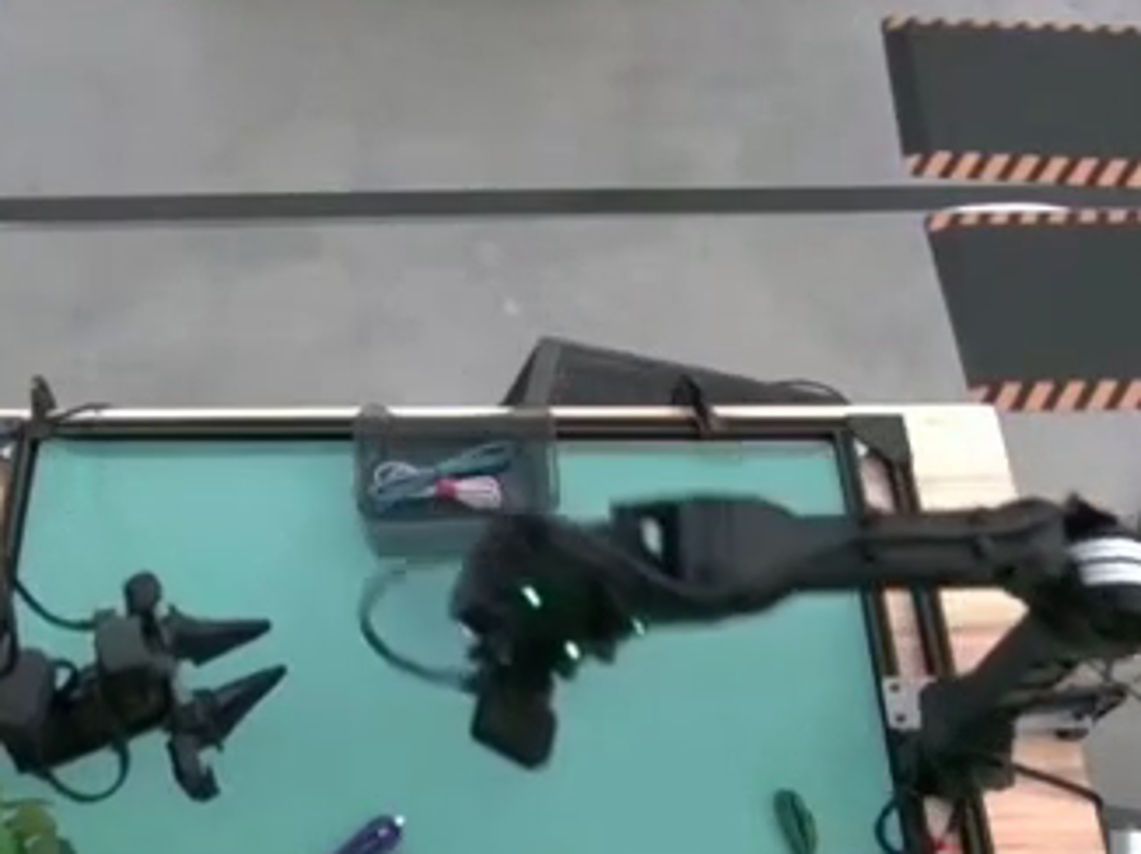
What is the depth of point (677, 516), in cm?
69.0
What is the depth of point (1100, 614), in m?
0.654
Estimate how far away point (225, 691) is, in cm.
84.1
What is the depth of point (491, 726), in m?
0.755
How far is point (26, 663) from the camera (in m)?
0.772
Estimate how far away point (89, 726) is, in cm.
83.4
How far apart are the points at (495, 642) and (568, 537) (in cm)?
12.0
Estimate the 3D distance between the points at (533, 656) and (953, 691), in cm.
37.2
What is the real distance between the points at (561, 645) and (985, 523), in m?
0.272
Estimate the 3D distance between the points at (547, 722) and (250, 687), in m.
0.229
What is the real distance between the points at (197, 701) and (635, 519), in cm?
34.6
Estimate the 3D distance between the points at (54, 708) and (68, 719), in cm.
3.4
